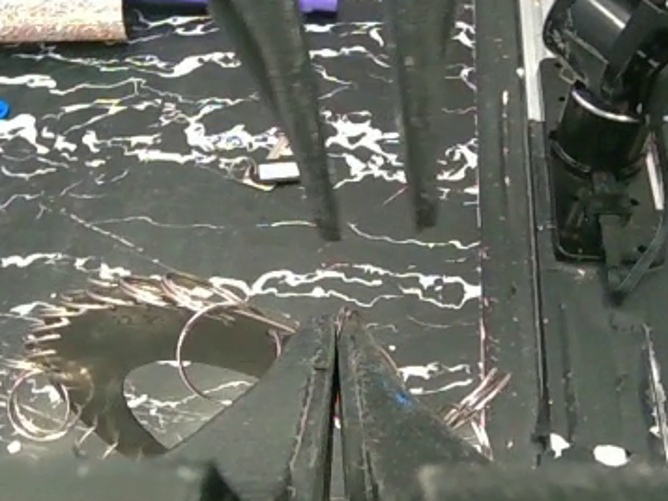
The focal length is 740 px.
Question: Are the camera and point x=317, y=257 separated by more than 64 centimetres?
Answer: no

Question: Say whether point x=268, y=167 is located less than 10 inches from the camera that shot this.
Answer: no

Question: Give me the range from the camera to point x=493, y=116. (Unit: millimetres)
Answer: roughly 560 millimetres

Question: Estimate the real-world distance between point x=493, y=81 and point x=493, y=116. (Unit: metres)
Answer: roughly 0.042 metres

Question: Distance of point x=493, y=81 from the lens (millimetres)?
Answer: roughly 585 millimetres

